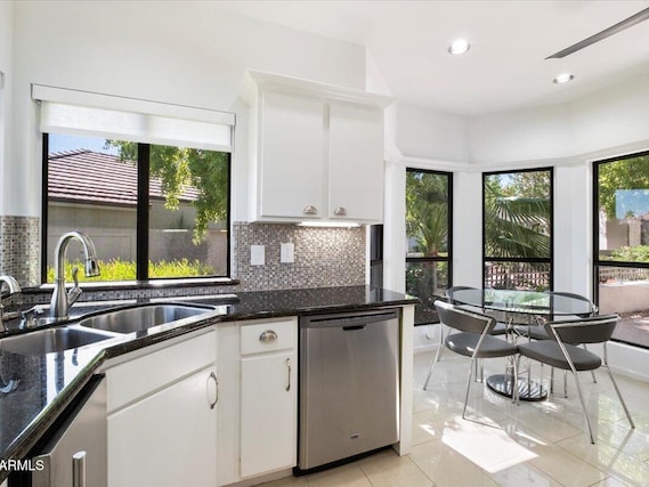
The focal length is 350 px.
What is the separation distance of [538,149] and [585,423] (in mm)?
2866

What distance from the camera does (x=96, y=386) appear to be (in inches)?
42.8

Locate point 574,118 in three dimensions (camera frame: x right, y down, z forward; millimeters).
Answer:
(2732, -1372, 3770)

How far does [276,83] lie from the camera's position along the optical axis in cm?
205

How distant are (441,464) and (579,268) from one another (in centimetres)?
289

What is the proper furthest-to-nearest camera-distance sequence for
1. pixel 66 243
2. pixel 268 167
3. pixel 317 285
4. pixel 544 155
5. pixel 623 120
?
pixel 544 155, pixel 623 120, pixel 317 285, pixel 268 167, pixel 66 243

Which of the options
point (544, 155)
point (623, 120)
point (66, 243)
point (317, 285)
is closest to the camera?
point (66, 243)

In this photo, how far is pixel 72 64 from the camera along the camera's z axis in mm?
2005

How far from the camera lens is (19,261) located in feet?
6.25

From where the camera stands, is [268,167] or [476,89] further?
[476,89]

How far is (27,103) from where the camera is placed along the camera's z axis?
1926mm

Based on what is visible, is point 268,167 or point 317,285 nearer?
point 268,167

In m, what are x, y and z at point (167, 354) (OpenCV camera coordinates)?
(-0.64, 0.45, 1.42)

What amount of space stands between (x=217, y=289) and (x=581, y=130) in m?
4.03

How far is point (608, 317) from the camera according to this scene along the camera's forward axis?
242cm

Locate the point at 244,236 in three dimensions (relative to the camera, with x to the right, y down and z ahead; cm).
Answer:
(-54, -5, 236)

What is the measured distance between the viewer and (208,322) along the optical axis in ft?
5.19

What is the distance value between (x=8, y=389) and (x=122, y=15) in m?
2.20

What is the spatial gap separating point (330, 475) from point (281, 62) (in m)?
2.66

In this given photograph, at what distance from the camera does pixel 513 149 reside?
13.4 feet

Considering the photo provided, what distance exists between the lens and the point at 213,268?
7.98ft

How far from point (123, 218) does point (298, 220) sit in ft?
3.69

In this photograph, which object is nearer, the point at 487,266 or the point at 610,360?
the point at 610,360
